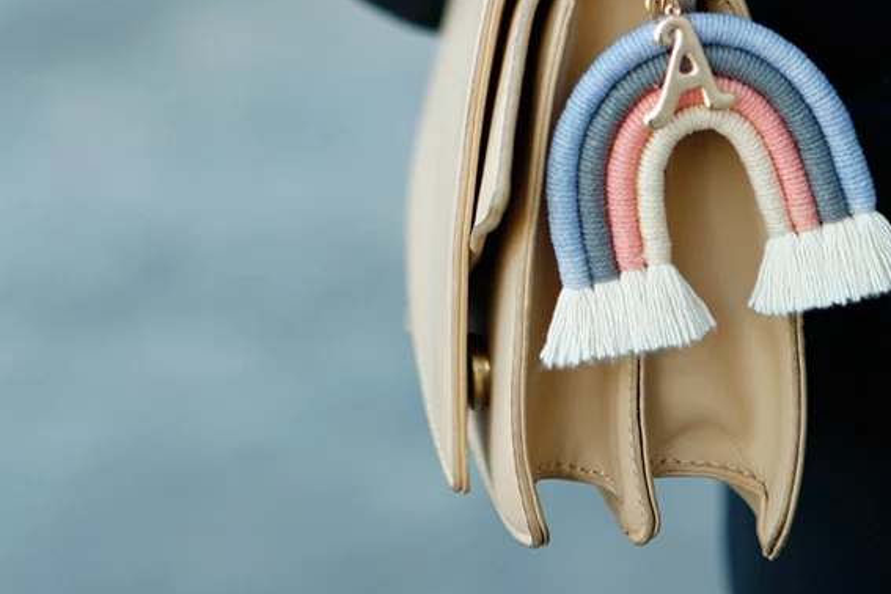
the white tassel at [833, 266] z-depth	0.61 meters
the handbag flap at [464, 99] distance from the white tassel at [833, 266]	0.12 meters
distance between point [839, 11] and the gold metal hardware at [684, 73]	0.08 meters
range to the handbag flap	0.67 meters
